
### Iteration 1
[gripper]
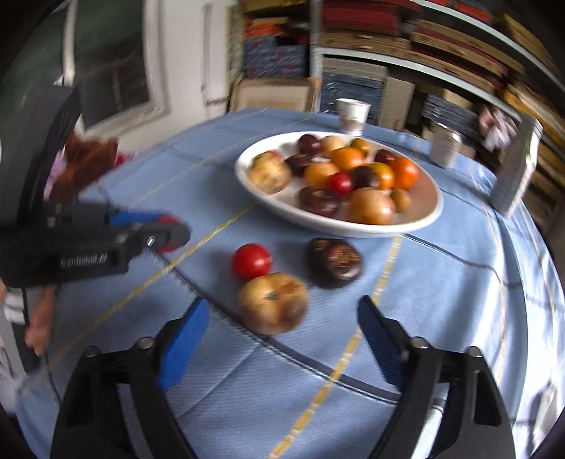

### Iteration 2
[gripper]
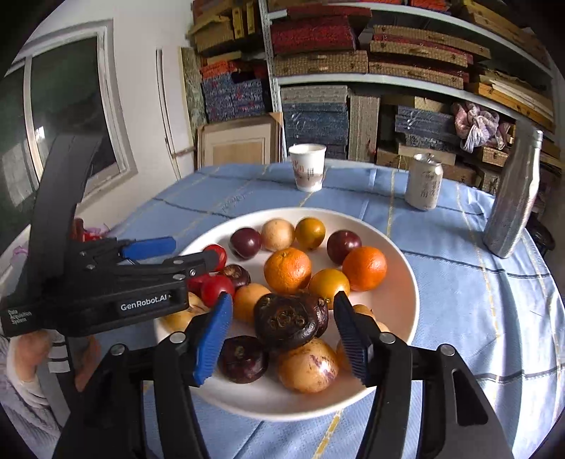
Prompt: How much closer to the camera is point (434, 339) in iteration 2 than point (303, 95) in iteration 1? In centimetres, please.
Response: 96.3

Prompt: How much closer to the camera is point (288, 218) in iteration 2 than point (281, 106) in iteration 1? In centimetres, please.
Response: 91.1

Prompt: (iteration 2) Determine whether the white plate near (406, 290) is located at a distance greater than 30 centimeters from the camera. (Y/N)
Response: N

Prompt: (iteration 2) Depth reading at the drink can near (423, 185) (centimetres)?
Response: 30.7

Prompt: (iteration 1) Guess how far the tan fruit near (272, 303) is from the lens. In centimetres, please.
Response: 12.5

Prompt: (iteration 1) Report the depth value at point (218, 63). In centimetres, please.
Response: 110.1

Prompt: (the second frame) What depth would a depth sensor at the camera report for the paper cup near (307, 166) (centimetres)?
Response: 39.2

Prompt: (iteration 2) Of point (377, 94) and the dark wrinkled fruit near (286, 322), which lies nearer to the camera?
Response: dark wrinkled fruit near (286, 322)

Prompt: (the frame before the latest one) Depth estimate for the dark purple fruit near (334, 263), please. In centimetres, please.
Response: 15.7

